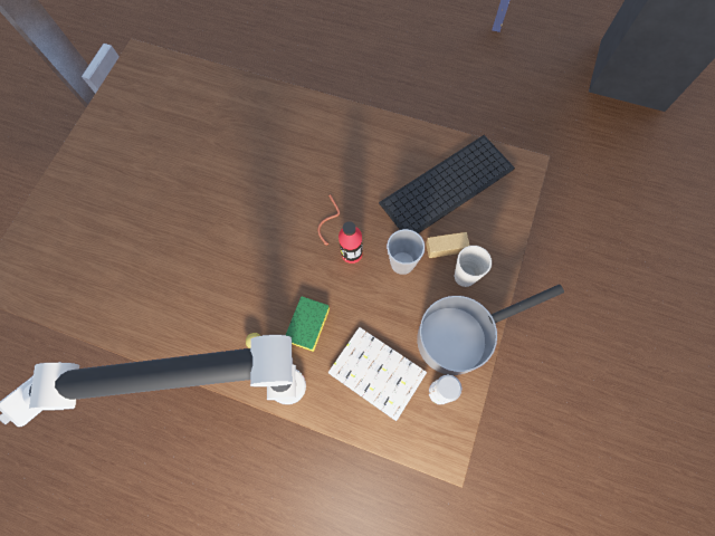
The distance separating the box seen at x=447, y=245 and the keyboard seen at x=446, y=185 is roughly 0.2 m.
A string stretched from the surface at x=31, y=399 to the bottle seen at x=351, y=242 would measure 0.7 m.
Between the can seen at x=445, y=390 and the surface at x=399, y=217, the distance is 0.5 m.
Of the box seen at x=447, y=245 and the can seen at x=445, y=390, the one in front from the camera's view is the can.
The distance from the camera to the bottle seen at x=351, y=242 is 1.1 m.
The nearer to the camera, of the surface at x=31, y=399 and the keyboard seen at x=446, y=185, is the surface at x=31, y=399.
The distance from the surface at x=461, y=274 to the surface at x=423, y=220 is 0.2 m.
